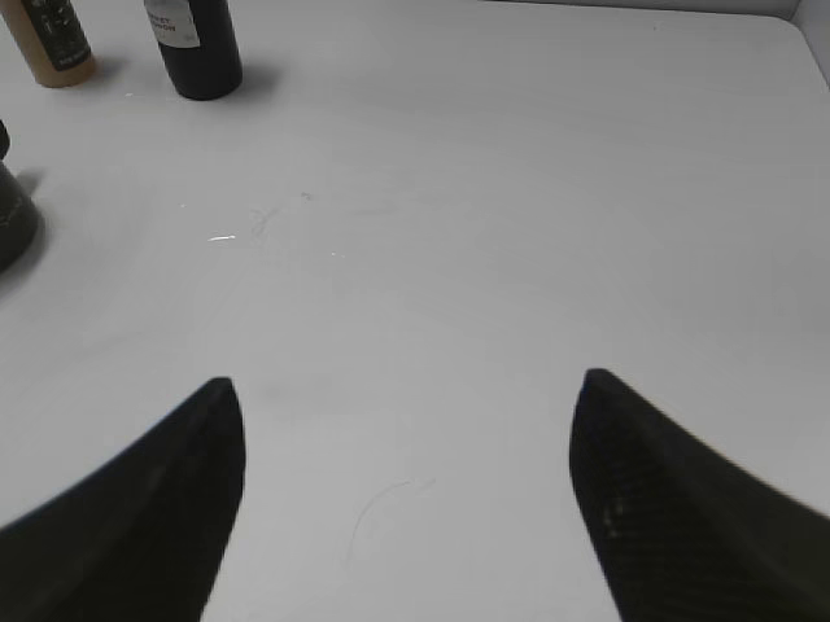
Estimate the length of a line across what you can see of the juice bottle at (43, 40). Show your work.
Physical size ≈ 5.2 cm
Opposite edges: (20, 52), (80, 22)
Apparent size = √((80 - 20)² + (52 - 22)²) = 67 px
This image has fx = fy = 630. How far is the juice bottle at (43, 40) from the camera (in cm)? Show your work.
Depth = focal length · physical size / apparent size = 630 · 5.2 / 67 = 48.9 cm
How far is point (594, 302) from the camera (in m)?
0.394
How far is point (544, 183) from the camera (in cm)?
46.3
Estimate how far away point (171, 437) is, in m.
0.093
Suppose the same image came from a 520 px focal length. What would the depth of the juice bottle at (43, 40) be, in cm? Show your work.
Depth = focal length · physical size / apparent size = 520 · 5.2 / 67 = 40.4 cm
